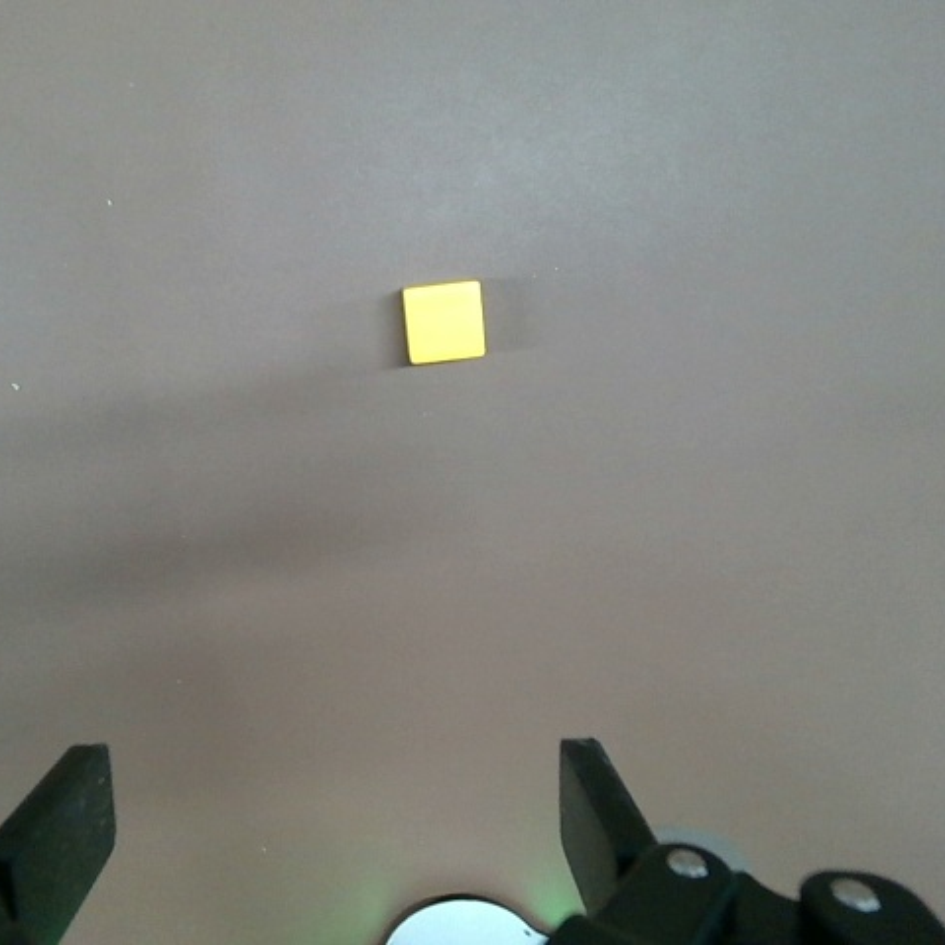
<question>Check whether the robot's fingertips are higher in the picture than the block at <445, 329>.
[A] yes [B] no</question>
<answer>[B]</answer>
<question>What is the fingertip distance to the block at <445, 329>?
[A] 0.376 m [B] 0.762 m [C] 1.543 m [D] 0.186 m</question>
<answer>[A]</answer>
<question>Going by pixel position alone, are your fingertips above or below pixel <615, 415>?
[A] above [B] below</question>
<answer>[B]</answer>
